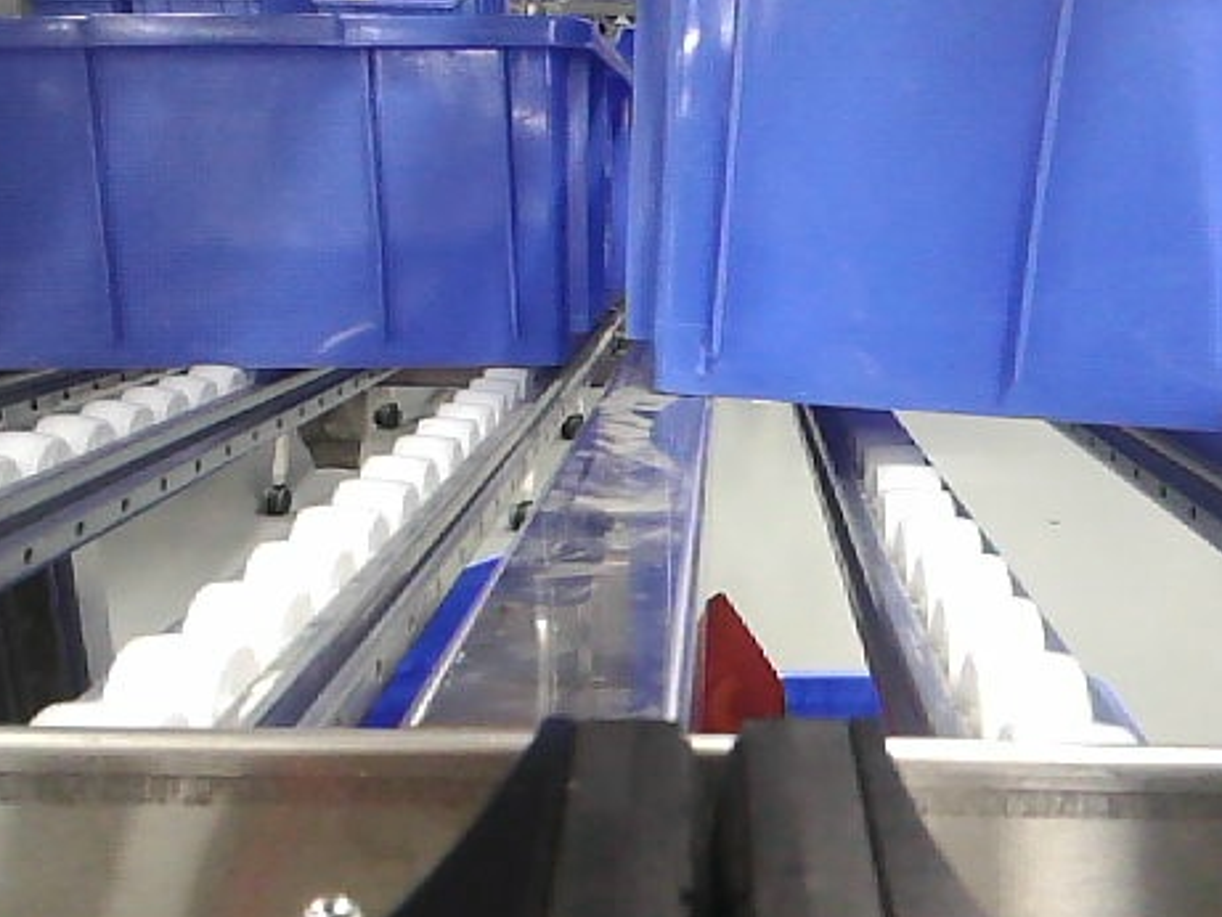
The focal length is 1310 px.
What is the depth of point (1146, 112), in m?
0.420
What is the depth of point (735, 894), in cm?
8.4
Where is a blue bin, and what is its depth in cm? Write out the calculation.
Position in the image: (165, 189)
Edge pixels: (250, 17), (250, 364)
Apparent span = 364 - 17 = 347 px
Actual span: about 17.3 cm
Distance from the camera = focal length * actual span / apparent span = 1310 * 17.3 / 347 = 65.3 cm
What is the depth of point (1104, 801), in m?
0.166
